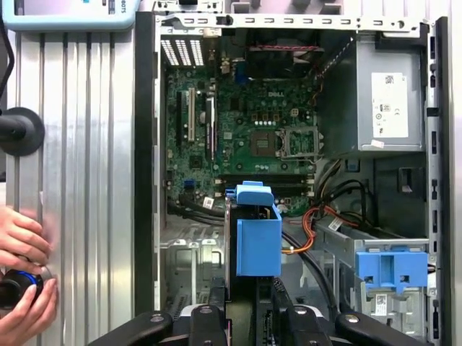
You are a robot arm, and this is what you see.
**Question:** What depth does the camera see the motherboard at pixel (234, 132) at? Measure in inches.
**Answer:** It's about 18.6in away.

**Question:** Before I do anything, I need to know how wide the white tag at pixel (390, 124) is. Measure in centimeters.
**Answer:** Maybe 4.2cm.

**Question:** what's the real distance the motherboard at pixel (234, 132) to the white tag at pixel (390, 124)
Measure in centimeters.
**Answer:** The distance is about 22.8cm.

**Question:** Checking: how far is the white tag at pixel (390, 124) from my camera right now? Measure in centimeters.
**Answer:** Its depth is about 33.7cm.

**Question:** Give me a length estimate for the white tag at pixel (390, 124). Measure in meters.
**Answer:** It comes to about 0.077m.

